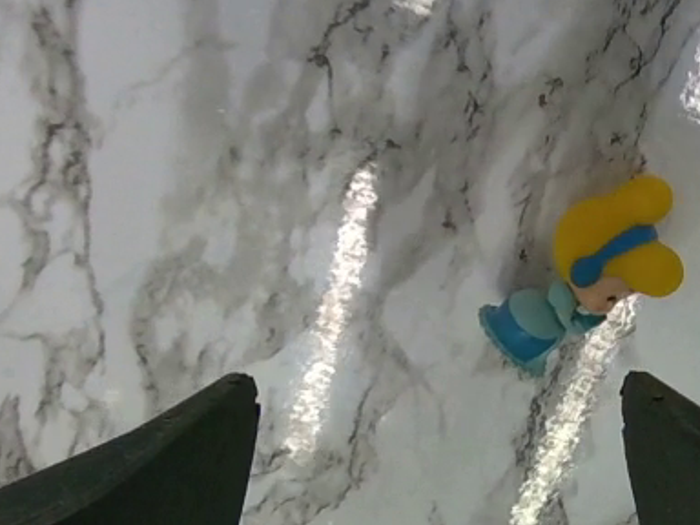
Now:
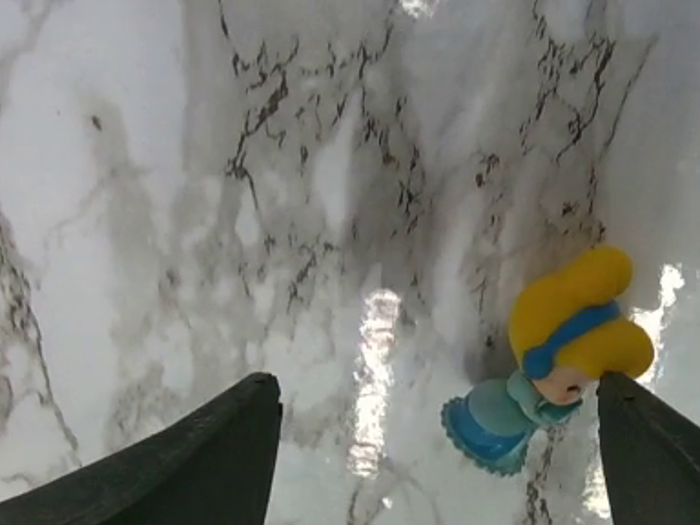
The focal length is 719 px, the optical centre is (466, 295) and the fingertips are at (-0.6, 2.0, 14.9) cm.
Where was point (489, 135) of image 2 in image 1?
[558, 60]
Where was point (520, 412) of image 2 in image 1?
[556, 319]
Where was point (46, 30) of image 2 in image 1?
out of view
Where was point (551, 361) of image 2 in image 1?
[599, 271]
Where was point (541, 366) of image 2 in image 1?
[589, 275]
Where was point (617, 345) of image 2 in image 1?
[655, 264]
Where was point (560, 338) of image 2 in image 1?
[610, 250]
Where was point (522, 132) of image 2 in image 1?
[588, 61]
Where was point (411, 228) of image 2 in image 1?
[470, 137]
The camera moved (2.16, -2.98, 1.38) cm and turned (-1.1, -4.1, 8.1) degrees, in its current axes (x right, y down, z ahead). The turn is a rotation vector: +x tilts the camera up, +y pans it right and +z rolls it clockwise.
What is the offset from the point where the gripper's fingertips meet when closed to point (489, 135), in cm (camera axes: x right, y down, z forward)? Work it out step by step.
In image 1: (558, 60)
Lens distortion: small
Corrected for the turn = (558, 60) rotated by (1.1, 4.1, -8.1) degrees = (576, 28)
Disparity in y = 28 - 135 = -107 px
Pixels from centre = 28 - 295 = -267 px
Depth = (focal length × move down - pixels from centre × move ahead) / disparity = (719 × (-2.98) - (-267) × 1.38) / (-107) = (-2142.62 - (-368.46)) / (-107) = -1774.16 / (-107) = 16.6 cm
Right of the camera = (x - centre x) × depth / focal length = (489 - 466) × 16.6 / 719 = 0.5 cm
Down from the camera = (y - centre y) × depth / focal length = (135 - 295) × 16.6 / 719 = -3.7 cm
From the fingertips = (right, down, depth) - fingertips = (0.5, -3.7, 16.6) - (-0.6, 2.0, 14.9) = (1.1, -5.7, 1.7) cm
Is that point where the fingertips would close? no
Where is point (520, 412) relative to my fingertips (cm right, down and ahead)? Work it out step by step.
In image 1: (556, 319)
Lens distortion: small
Corrected for the turn = (556, 319) rotated by (1.1, 4.1, -8.1) degrees = (610, 289)
Disparity in y = 289 - 412 = -123 px
Pixels from centre = 289 - 295 = -6 px
Depth = (focal length × move down - pixels from centre × move ahead) / disparity = (719 × (-2.98) - (-6) × 1.38) / (-123) = (-2142.62 - (-8.28)) / (-123) = -2134.34 / (-123) = 17.4 cm
Right of the camera = (x - centre x) × depth / focal length = (520 - 466) × 17.4 / 719 = 1.3 cm
Down from the camera = (y - centre y) × depth / focal length = (412 - 295) × 17.4 / 719 = 2.8 cm
From the fingertips = (right, down, depth) - fingertips = (1.3, 2.8, 17.4) - (-0.6, 2.0, 14.9) = (1.9, 0.8, 2.5) cm
Is that point where the fingertips would close? no
